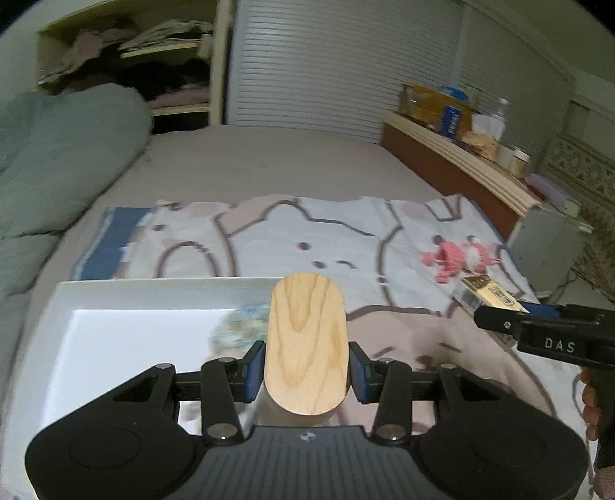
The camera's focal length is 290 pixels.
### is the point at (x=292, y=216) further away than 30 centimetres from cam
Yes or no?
Yes

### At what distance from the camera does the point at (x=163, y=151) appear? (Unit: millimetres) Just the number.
743

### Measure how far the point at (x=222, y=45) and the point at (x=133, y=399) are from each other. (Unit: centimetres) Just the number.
108.2

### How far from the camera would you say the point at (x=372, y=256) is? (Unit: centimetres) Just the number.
45.9

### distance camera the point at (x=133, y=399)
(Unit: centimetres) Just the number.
7.5

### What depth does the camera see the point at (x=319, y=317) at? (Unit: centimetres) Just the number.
14.9

